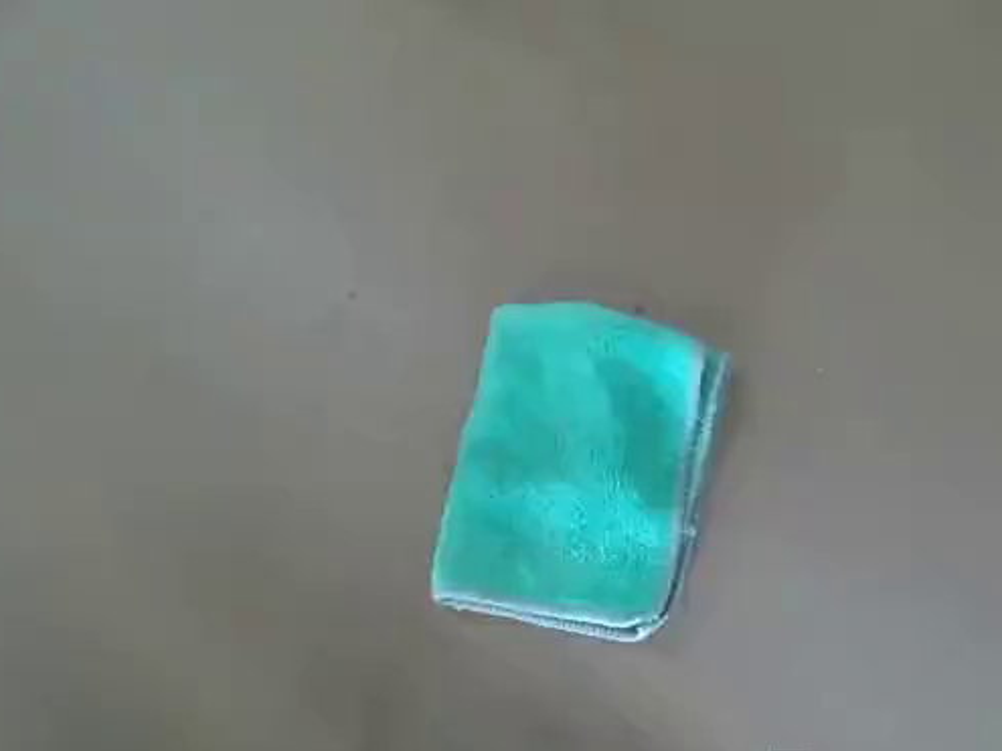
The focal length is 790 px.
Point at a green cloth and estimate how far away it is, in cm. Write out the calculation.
Location: (567, 531)
Edge pixels: (548, 624), (611, 310)
Size in pixels = √((611 − 548)² + (624 − 310)²) = 320 px
Actual size ≈ 14.7 cm
Distance from the camera = focal length × actual size ÷ size in pixels = 790 × 14.7 ÷ 320 = 36.3 cm
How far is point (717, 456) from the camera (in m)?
0.36
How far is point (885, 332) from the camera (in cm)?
36.6
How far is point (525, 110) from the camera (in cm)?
43.1
